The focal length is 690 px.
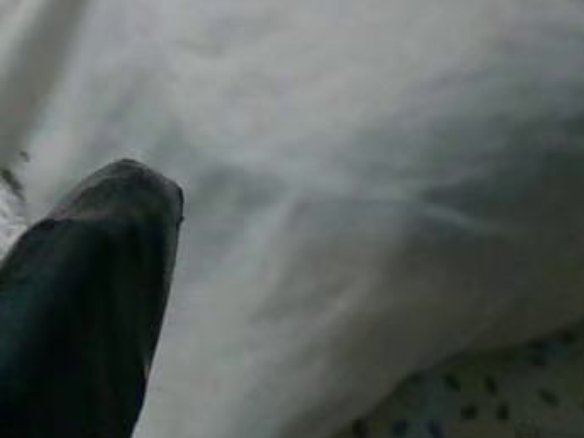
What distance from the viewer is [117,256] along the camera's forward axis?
0.076 metres

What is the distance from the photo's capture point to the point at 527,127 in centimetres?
18.7

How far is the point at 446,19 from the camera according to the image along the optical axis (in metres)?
0.201

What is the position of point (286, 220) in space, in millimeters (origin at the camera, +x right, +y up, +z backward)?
(-1, 0, -184)

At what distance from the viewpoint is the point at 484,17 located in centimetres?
20.1

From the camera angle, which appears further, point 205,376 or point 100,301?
point 205,376

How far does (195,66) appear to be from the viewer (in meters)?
0.225

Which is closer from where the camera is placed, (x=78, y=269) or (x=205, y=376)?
(x=78, y=269)

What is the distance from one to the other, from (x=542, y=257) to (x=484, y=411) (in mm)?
91

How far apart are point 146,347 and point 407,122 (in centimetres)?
11.3

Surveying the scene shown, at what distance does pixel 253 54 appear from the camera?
21.5 centimetres

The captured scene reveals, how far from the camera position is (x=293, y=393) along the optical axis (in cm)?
17.7

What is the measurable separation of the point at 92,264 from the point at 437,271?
12.6cm

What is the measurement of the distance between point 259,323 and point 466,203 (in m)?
0.063

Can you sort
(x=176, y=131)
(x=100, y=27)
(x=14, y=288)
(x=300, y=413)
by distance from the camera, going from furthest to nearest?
(x=100, y=27) > (x=176, y=131) > (x=300, y=413) > (x=14, y=288)

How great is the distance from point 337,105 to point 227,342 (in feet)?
0.232

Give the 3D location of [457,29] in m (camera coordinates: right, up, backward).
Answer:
(0.049, 0.056, -0.198)

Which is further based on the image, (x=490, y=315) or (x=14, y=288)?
(x=490, y=315)

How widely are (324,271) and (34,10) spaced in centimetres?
19.7

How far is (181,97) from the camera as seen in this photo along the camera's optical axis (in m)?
0.221

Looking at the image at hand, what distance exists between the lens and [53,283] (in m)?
0.067

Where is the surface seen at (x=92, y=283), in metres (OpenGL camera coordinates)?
(-0.020, -0.006, -0.070)

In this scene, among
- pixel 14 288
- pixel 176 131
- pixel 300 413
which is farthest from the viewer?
pixel 176 131
